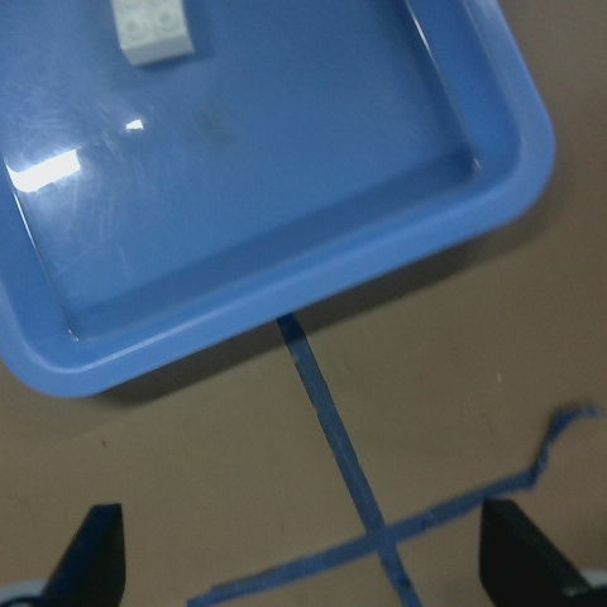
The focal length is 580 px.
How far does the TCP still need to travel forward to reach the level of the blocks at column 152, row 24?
13.3 cm

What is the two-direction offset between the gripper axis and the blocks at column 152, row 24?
6.1 cm left, 17.9 cm up

